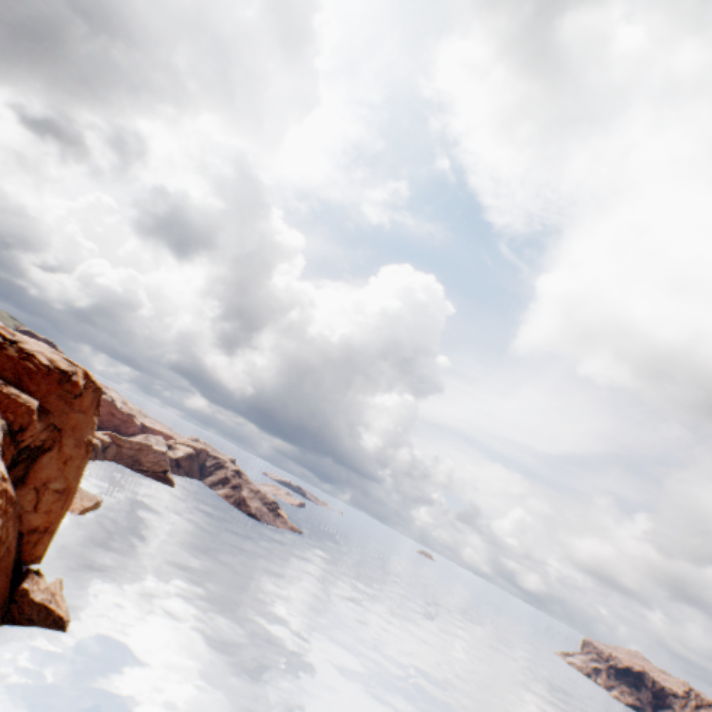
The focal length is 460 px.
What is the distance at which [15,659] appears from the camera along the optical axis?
31.4 m

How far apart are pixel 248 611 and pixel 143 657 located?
24935 mm

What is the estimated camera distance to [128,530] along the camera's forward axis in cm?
6902

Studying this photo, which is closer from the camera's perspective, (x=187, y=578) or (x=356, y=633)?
(x=187, y=578)

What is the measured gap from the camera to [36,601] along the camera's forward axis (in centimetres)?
3612

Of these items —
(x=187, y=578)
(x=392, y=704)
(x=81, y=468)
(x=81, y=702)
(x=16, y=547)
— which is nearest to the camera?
(x=81, y=702)

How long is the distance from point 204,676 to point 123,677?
8.77m

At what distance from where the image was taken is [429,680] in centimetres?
7514

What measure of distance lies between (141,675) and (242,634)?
63.9ft

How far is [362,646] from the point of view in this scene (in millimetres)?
74387

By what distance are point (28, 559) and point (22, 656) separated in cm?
1481

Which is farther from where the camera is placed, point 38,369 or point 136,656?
point 38,369

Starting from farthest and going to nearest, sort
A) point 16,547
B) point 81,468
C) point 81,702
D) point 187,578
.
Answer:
point 187,578 → point 81,468 → point 16,547 → point 81,702

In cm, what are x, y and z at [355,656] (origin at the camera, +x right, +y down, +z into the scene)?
(-42, 4447, 6808)

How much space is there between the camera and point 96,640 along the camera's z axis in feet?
127

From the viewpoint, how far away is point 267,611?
6688cm

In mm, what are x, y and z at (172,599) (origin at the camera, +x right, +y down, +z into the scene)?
(-22251, 29423, 54123)

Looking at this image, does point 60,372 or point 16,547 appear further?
point 60,372

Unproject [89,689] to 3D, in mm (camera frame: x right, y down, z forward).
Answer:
(-19699, 24507, 32513)

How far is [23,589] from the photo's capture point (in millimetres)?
35612

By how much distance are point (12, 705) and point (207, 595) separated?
34881 mm

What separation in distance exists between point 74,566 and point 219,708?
23017 mm

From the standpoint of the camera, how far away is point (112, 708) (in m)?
32.0
